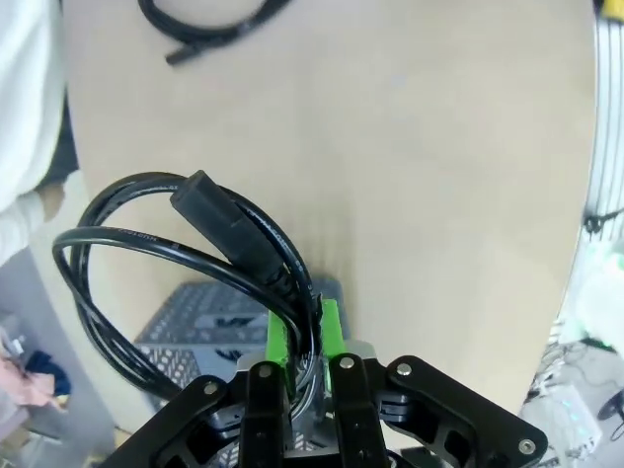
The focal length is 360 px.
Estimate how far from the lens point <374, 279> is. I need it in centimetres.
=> 39.7
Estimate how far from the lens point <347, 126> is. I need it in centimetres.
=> 33.0
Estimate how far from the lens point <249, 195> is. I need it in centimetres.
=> 36.1
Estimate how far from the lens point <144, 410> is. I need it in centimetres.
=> 187.6
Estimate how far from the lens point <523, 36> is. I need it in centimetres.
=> 28.1
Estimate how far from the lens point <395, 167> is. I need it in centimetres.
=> 34.5
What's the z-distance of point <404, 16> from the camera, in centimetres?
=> 28.3
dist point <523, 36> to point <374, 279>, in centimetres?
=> 31.5
